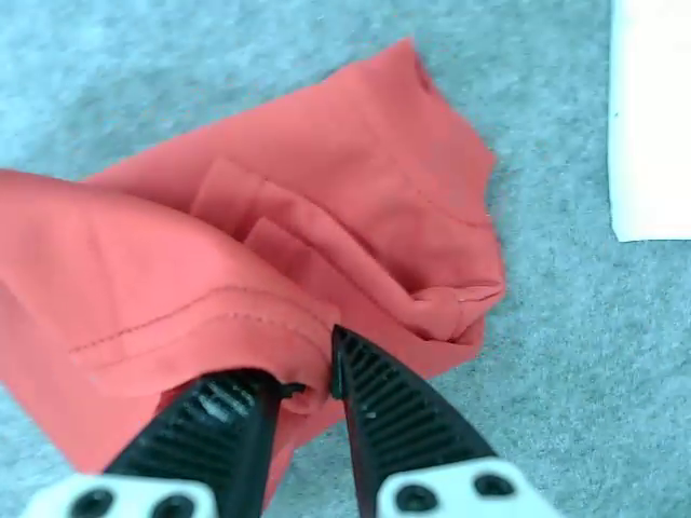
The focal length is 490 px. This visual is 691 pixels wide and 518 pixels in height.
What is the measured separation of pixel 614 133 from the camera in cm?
18.4

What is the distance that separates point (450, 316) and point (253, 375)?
90mm

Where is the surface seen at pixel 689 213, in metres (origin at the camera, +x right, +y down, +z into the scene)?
(0.124, -0.015, 0.171)

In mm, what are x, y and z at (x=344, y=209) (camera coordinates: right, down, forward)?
(4, -16, 170)

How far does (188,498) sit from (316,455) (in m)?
0.141

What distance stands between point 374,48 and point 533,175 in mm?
79

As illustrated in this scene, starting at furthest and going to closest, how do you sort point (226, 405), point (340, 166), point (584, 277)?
point (584, 277), point (340, 166), point (226, 405)

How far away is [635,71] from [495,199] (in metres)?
0.065

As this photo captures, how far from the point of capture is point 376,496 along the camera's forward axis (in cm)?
7.6

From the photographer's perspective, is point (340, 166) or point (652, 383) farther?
point (652, 383)

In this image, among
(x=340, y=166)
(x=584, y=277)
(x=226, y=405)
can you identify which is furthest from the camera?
(x=584, y=277)

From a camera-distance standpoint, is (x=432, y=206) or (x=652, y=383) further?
(x=652, y=383)

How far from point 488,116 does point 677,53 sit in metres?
0.066

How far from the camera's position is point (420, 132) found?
16.9 centimetres

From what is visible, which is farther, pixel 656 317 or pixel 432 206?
pixel 656 317

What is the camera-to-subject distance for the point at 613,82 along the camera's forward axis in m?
0.185

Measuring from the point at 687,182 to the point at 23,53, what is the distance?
236mm

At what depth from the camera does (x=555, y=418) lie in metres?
0.212

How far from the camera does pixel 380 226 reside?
17.3 centimetres

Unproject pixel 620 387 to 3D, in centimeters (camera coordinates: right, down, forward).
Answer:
(12.4, 5.7, 21.2)

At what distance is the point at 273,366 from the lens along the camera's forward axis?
0.111 metres

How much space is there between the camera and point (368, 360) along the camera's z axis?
0.366 ft

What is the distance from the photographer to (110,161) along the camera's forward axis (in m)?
0.179
